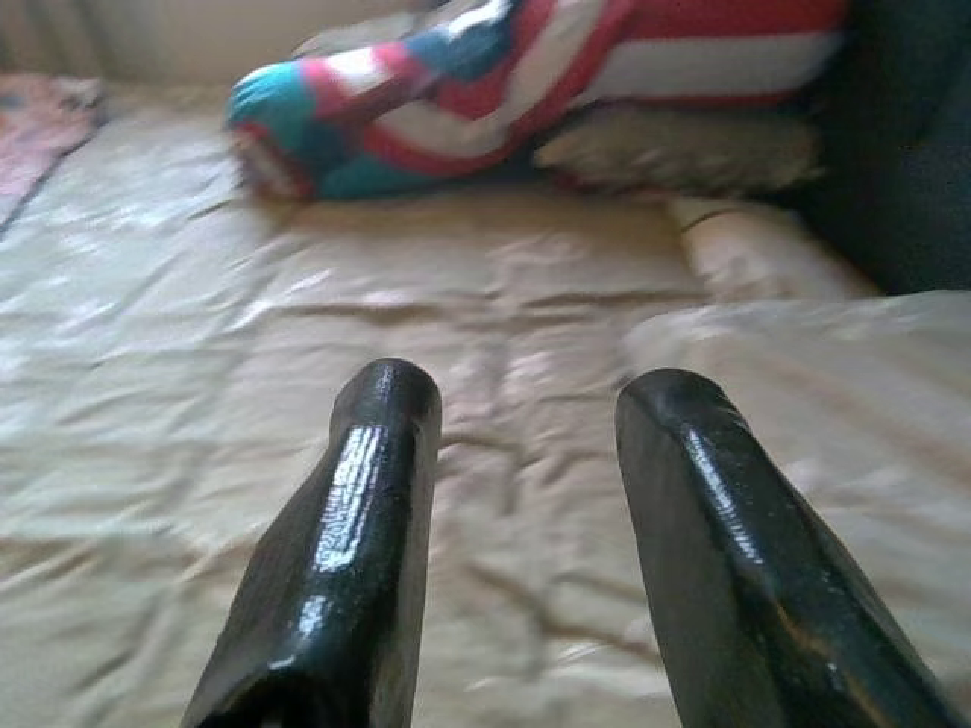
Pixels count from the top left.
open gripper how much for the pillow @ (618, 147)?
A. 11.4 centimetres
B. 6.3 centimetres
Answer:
A.
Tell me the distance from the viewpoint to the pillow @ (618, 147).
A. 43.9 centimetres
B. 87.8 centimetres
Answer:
B.
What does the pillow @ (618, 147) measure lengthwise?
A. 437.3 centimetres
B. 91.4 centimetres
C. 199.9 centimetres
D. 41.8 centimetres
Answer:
D.
